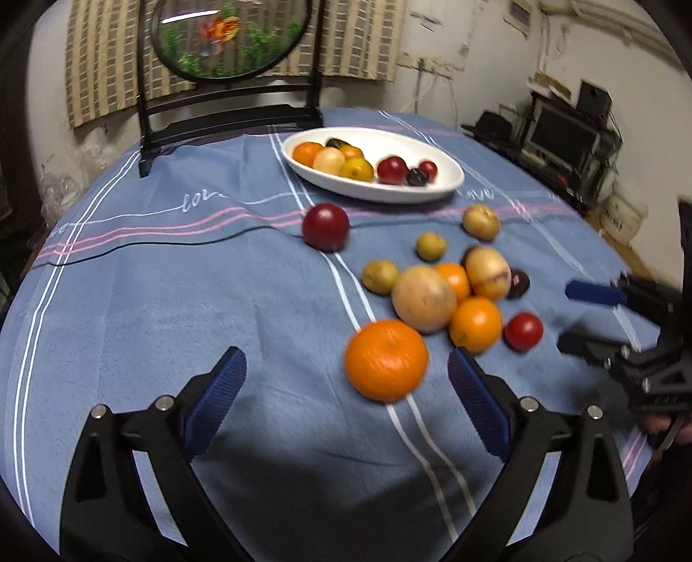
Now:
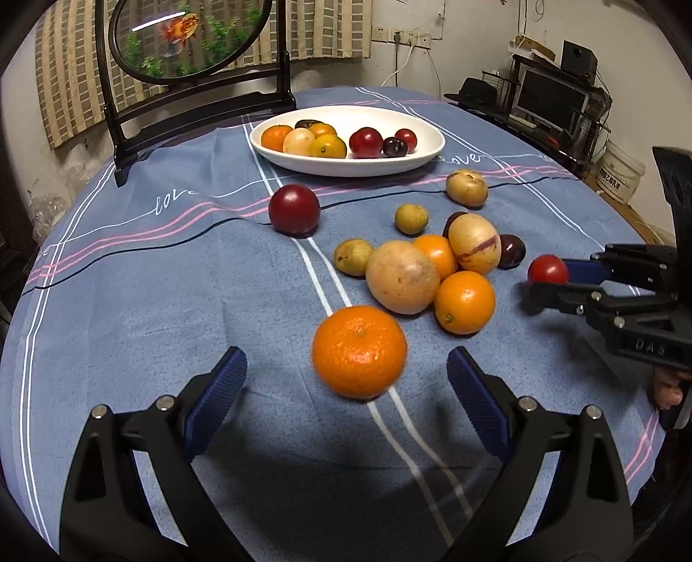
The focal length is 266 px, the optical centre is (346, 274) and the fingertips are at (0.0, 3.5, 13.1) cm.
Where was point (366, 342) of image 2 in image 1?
[398, 350]
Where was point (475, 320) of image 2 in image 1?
[484, 341]
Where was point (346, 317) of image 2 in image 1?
[379, 328]
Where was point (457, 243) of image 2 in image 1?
[474, 272]
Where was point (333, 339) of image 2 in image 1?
[369, 346]
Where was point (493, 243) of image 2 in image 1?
[504, 275]
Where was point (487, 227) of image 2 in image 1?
[500, 260]
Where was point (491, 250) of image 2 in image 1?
[502, 280]
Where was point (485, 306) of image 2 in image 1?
[493, 329]
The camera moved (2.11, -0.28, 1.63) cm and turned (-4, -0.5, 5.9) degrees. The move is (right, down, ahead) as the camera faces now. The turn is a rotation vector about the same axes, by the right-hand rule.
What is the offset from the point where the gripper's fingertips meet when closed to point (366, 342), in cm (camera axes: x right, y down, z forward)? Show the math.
Same point in image 1: (398, 350)
Lens distortion: small
With the camera's turn undone = (398, 350) rotated by (4, 0.5, -5.9) degrees = (406, 325)
Parallax in x = 406 - 366 = 40 px
Pixels from centre = 406 - 346 = 60 px
Depth = (focal length * move right - pixels from centre * move ahead) / parallax = (266 * 2.11 - 60 * 1.63) / 40 = (561.26 - 97.8) / 40 = 463.46 / 40 = 11.6 cm
Right of the camera = (x - centre x) * depth / focal length = (366 - 346) * 11.6 / 266 = 0.9 cm
Down from the camera = (y - centre y) * depth / focal length = (342 - 274) * 11.6 / 266 = 3.0 cm
From the fingertips = (right, down, depth) - fingertips = (0.9, 3.0, 11.6) - (0.0, 3.5, 13.1) = (0.9, -0.5, -1.5) cm
If I closed now, would that point be between the fingertips? yes
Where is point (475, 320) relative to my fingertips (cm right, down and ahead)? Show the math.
Same point in image 1: (484, 341)
Lens distortion: too large to triangulate
Depth ~ 13.4 cm
Right of the camera ~ 7.2 cm
Down from the camera ~ 2.6 cm
From the fingertips = (right, down, depth) - fingertips = (7.2, 2.6, 13.4) - (0.0, 3.5, 13.1) = (7.2, -0.9, 0.3) cm
If I closed now, would that point be between the fingertips? no
